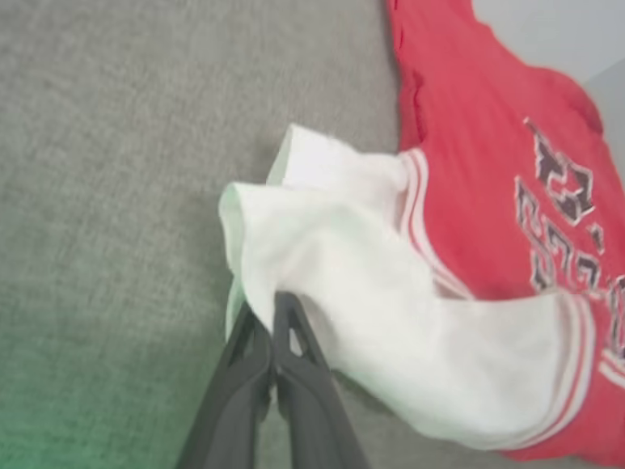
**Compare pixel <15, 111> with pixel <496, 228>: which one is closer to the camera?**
Pixel <15, 111>

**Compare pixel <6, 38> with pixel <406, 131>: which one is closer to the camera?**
Pixel <6, 38>

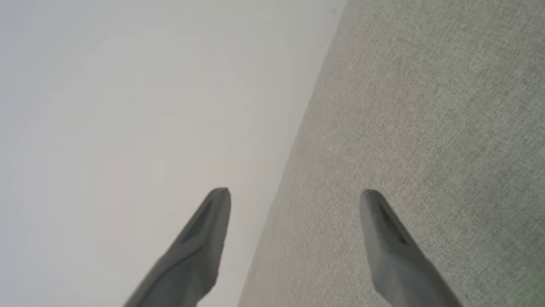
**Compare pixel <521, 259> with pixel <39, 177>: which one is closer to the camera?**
Pixel <521, 259>

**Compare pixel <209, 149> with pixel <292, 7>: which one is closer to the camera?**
Pixel <292, 7>

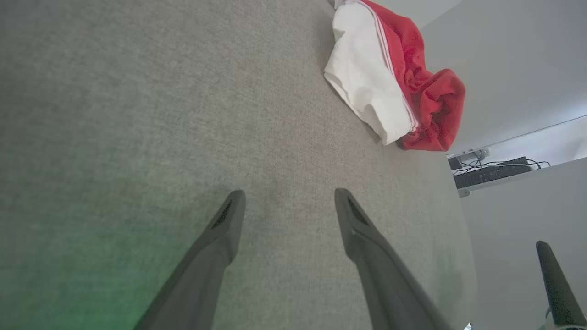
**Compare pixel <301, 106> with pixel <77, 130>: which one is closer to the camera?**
Pixel <77, 130>

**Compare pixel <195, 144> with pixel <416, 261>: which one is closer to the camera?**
Pixel <195, 144>

